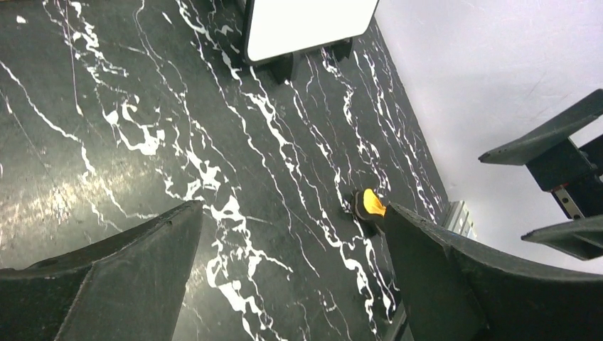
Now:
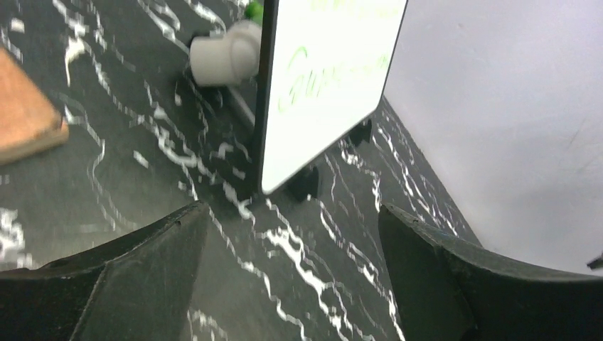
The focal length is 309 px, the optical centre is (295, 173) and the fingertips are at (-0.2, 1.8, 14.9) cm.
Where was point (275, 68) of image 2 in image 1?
out of view
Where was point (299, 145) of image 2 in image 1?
[280, 34]
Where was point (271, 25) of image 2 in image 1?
out of view
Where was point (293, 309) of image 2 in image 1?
[260, 145]
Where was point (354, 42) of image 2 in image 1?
out of view
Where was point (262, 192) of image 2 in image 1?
[248, 59]
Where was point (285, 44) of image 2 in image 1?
out of view
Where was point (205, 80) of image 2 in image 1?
out of view
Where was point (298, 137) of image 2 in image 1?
[279, 26]
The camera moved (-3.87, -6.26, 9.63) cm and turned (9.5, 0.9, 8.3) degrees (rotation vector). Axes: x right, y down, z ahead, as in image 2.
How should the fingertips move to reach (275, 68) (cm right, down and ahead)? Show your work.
In image 1: out of view, so can't triangulate
Depth by eye ≈ 15.9 cm
Right of the camera = (x - centre x) × depth / focal length = (275 - 295) × 15.9 / 309 = -1.0 cm
Down from the camera = (y - centre y) × depth / focal length = (68 - 173) × 15.9 / 309 = -5.4 cm
From the fingertips = (right, down, depth) - fingertips = (-1.0, -5.4, 15.9) - (-0.2, 1.8, 14.9) = (-0.8, -7.2, 1.0) cm
Is that point where the fingertips would close? no
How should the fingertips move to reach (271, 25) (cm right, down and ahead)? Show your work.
In image 1: out of view, so can't triangulate
Depth by eye ≈ 14.5 cm
Right of the camera = (x - centre x) × depth / focal length = (271 - 295) × 14.5 / 309 = -1.1 cm
Down from the camera = (y - centre y) × depth / focal length = (25 - 173) × 14.5 / 309 = -6.9 cm
From the fingertips = (right, down, depth) - fingertips = (-1.1, -6.9, 14.5) - (-0.2, 1.8, 14.9) = (-0.9, -8.7, -0.4) cm
Is that point where the fingertips would close? no
